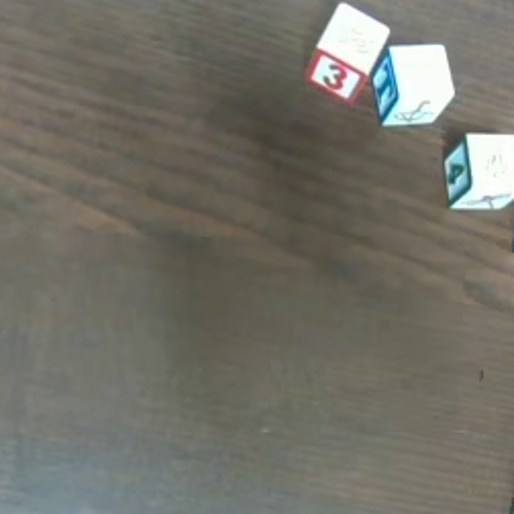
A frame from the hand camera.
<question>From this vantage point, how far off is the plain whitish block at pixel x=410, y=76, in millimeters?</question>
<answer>325 millimeters</answer>
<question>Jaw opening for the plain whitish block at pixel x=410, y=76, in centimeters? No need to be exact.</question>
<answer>4 centimeters</answer>
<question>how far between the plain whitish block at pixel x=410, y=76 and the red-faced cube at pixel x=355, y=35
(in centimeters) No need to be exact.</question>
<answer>3 centimeters</answer>
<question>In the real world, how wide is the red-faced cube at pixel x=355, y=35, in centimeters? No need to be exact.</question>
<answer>3 centimeters</answer>
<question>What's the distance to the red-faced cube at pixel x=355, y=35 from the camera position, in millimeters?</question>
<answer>323 millimeters</answer>
